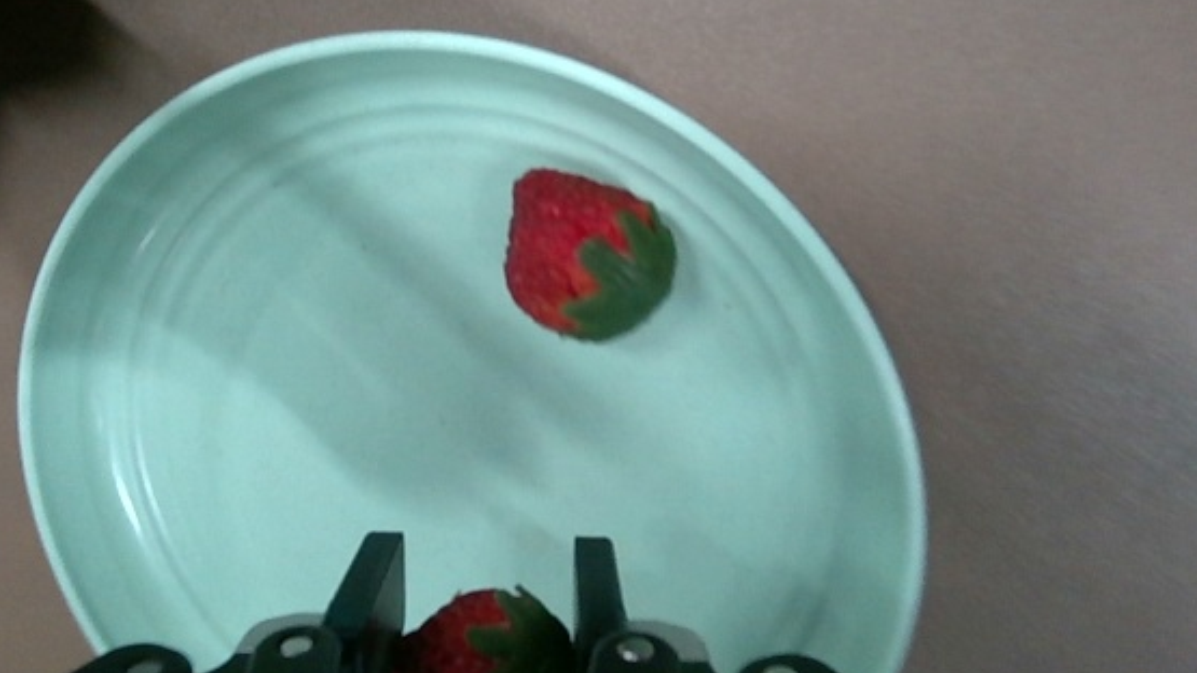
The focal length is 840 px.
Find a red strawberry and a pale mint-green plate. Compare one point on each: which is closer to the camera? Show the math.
Red strawberry: at (592, 251), depth ≈ 15.1 cm
Pale mint-green plate: at (281, 359), depth ≈ 20.2 cm
Compare the depths: 15.1 < 20.2
Closer to the camera: red strawberry
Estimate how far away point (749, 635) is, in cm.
18.9
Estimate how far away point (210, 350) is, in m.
0.203
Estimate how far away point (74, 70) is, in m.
0.198
